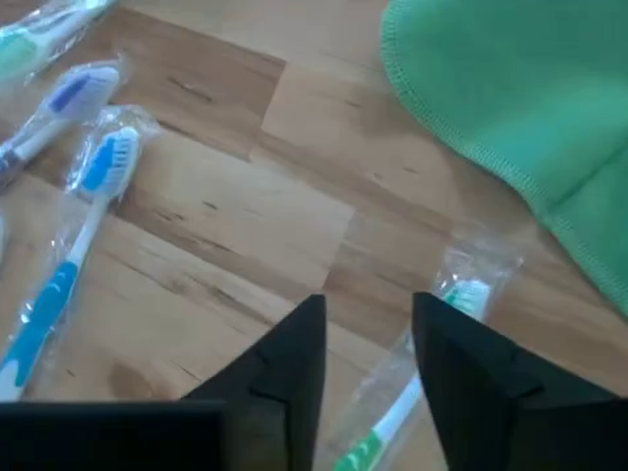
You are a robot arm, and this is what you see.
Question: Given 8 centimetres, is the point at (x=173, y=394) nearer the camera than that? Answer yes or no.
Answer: no

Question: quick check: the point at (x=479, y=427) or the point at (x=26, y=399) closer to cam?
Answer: the point at (x=479, y=427)

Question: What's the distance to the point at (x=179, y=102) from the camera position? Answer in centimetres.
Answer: 18.3 centimetres

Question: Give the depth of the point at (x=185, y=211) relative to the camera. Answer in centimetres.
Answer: 17.9 centimetres

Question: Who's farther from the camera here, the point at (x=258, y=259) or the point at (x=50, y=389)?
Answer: the point at (x=50, y=389)

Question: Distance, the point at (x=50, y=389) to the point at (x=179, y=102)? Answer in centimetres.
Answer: 14.1 centimetres

